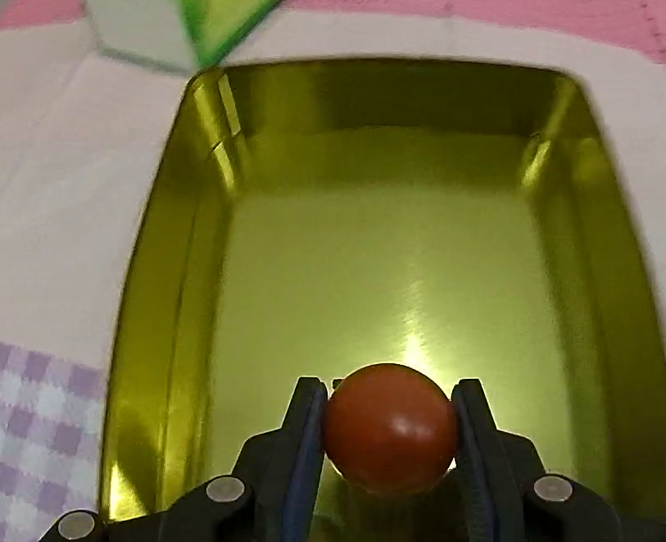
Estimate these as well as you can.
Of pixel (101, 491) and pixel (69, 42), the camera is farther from pixel (69, 42).
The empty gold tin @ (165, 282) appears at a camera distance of 18.8 centimetres.
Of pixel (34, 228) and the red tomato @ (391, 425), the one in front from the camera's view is the red tomato @ (391, 425).
